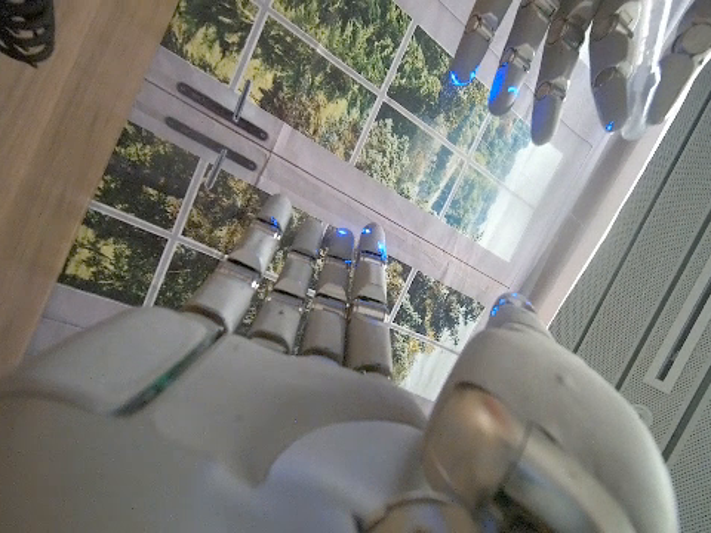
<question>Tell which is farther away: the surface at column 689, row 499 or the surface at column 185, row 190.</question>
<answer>The surface at column 689, row 499</answer>
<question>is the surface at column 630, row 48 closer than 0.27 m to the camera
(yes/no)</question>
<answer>Yes</answer>
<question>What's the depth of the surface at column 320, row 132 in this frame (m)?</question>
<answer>~0.537 m</answer>
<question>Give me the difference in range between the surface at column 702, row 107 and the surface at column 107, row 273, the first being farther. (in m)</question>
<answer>~0.753 m</answer>
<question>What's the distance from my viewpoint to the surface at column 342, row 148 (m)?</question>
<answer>~0.552 m</answer>
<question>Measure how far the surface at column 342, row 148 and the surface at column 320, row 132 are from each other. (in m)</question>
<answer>~0.042 m</answer>
